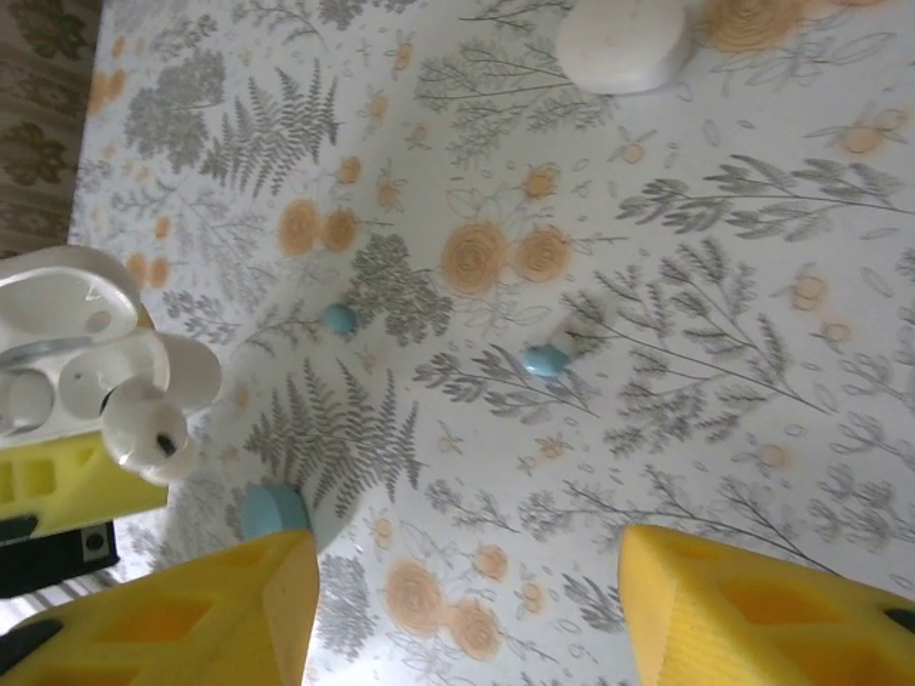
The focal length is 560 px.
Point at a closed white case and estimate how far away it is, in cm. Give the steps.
Location: (622, 43)
Endpoints: (555, 47), (689, 47)
Span in pixels = 689 - 555 = 134 px
Physical span ≈ 6.0 cm
Distance from the camera = focal length · physical span / span in pixels = 560 · 6.0 / 134 = 25.1 cm
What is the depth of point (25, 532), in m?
0.14
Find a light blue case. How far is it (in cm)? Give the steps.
Location: (273, 506)
Endpoints: (240, 514), (305, 505)
Span in pixels = √((305 - 240)² + (514 - 505)²) = 66 px
Physical span ≈ 4.4 cm
Distance from the camera = focal length · physical span / span in pixels = 560 · 4.4 / 66 = 37.3 cm
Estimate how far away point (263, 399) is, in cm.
39.6
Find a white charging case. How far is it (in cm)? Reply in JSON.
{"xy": [65, 359], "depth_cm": 12.7}
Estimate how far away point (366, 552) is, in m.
0.34
